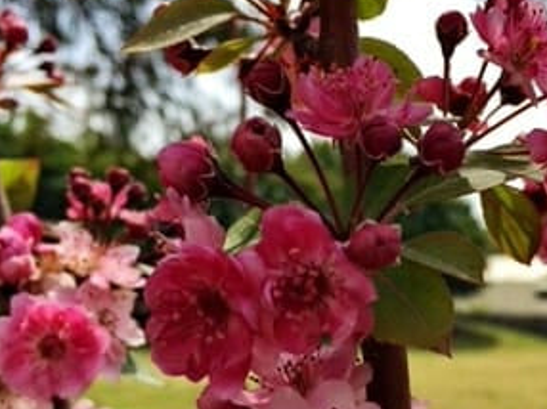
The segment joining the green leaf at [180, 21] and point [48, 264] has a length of 18.7 centimetres.
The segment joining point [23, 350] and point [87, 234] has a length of 7.6 centimetres.
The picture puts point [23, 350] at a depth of 60.8 centimetres.
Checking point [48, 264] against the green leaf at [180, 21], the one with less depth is the green leaf at [180, 21].
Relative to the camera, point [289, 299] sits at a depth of 43.1 centimetres.
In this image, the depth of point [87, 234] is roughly 67.3 centimetres.
